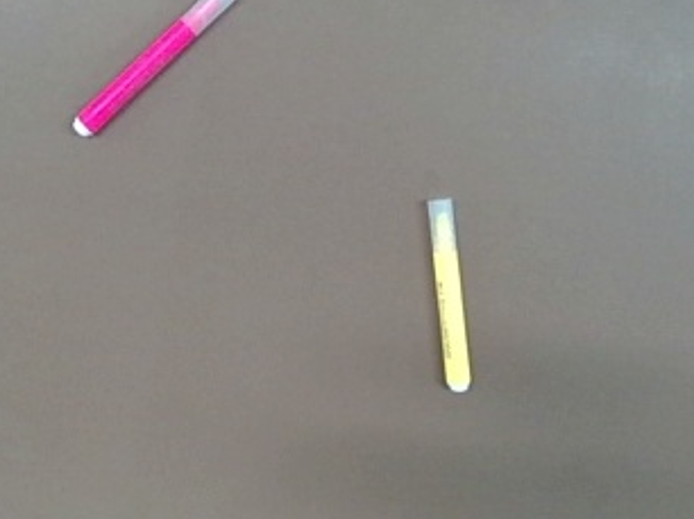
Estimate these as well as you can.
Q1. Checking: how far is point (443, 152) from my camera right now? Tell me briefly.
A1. The depth is 59.5 cm.

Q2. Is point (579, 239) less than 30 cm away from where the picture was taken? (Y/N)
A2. N

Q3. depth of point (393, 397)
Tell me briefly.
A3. Its depth is about 62.2 cm.

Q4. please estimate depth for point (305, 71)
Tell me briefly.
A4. It's roughly 57.3 cm from the lens.

